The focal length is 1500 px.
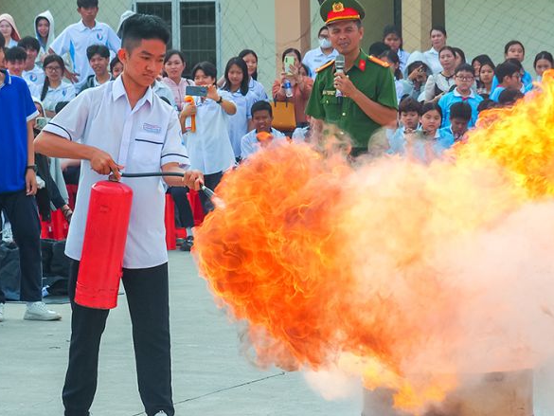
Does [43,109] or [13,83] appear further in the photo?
[43,109]

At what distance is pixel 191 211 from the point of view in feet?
50.2

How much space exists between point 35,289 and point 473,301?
5.91 metres

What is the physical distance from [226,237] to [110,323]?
499 cm

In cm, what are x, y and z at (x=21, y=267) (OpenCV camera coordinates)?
(-177, 41, 1042)

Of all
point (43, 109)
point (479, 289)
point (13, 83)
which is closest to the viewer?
point (479, 289)

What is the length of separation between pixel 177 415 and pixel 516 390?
2377mm

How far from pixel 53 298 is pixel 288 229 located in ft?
22.1

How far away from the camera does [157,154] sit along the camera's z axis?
6577mm

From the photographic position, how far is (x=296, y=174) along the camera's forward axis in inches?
215

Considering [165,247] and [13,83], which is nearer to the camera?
[165,247]

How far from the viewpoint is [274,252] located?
5371 millimetres

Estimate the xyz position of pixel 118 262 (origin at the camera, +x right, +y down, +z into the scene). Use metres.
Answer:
(-0.66, 0.23, 6.29)

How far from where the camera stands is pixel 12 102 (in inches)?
404

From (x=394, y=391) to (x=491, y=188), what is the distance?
2.59ft

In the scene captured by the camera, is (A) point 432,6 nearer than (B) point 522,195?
No

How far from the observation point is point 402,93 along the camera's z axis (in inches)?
595

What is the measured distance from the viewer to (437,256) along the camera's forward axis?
510 centimetres

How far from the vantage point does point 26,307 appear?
1091 centimetres

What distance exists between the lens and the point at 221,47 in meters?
21.7

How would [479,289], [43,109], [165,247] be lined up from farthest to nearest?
1. [43,109]
2. [165,247]
3. [479,289]

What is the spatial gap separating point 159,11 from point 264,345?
16.9 metres

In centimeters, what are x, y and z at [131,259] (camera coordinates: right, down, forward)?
(-63, 22, 647)
